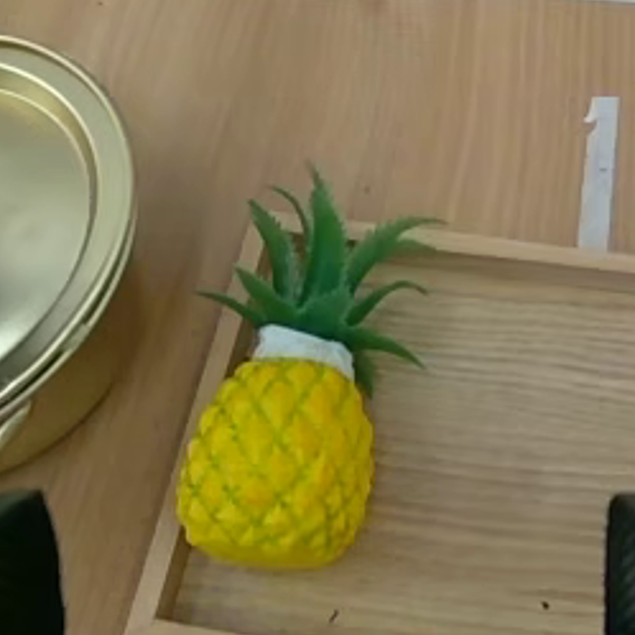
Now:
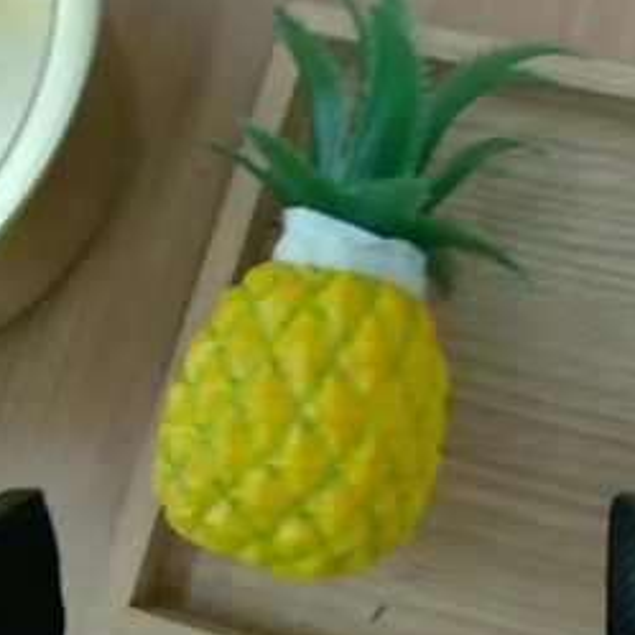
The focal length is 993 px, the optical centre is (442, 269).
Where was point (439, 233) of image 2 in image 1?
[362, 338]
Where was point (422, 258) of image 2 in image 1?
[350, 357]
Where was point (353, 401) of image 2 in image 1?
[311, 431]
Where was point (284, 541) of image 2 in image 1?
[270, 525]
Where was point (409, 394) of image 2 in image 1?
[346, 430]
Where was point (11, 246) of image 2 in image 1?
[72, 368]
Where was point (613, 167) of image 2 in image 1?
[477, 303]
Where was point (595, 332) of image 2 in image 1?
[473, 411]
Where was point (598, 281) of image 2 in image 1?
[472, 378]
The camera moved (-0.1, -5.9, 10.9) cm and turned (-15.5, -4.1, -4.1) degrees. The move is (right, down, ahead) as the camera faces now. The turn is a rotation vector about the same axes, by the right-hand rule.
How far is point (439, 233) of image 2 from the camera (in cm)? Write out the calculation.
In image 1: (362, 338)
Lens distortion: small
Corrected for the turn = (362, 338) rotated by (15.5, 4.1, 4.1) degrees = (438, 63)
Parallax in y = 63 - 233 = -170 px
Pixels from centre = 63 - 269 = -206 px
Depth = (focal length * move down - pixels from centre * move ahead) / parallax = (993 * (-5.9) - (-206) * 10.9) / (-170) = (-5858.7 - (-2245.4)) / (-170) = -3613.3 / (-170) = 21.3 cm
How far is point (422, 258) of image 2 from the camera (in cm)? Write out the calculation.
In image 1: (350, 357)
Lens distortion: small
Corrected for the turn = (350, 357) rotated by (15.5, 4.1, 4.1) degrees = (425, 82)
Parallax in y = 82 - 258 = -176 px
Pixels from centre = 82 - 269 = -187 px
Depth = (focal length * move down - pixels from centre * move ahead) / parallax = (993 * (-5.9) - (-187) * 10.9) / (-176) = (-5858.7 - (-2038.3)) / (-176) = -3820.4 / (-176) = 21.7 cm
